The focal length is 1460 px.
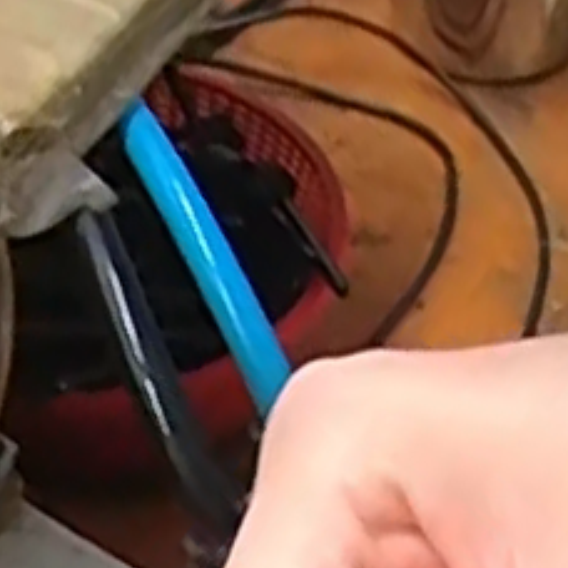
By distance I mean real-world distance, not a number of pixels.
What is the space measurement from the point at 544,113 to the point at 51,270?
0.221 metres

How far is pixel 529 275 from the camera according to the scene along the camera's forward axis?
438mm

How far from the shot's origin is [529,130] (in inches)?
19.57

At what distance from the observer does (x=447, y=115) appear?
0.500 m

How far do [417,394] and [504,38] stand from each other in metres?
0.370

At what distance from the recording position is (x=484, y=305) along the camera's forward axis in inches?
16.84

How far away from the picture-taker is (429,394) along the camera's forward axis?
0.159 m

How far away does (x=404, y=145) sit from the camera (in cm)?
48.4

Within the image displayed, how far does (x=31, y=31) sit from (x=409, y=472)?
0.443 ft

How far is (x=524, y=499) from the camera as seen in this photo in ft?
0.502

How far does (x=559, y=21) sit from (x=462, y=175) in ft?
0.265

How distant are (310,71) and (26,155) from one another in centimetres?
28.9

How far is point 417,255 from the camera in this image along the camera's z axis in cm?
44.5

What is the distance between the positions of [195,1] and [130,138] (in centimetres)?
3.8

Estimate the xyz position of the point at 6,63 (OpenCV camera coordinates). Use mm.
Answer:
(-45, -36, 250)

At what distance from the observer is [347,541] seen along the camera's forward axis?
0.147 meters

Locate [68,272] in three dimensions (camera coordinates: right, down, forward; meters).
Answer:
(-0.049, -0.002, 0.343)

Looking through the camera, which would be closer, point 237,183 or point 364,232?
point 237,183

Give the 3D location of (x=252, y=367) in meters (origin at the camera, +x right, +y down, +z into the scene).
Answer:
(-0.005, 0.014, 0.246)
